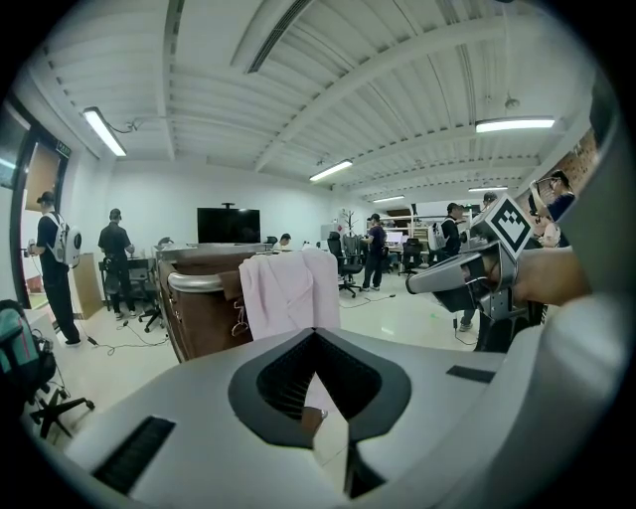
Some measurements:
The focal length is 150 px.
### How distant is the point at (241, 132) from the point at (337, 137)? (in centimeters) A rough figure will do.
168 centimeters

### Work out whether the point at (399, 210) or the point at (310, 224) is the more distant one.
the point at (399, 210)

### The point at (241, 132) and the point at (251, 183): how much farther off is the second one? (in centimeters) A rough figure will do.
121 centimeters

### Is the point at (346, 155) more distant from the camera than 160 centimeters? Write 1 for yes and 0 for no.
1

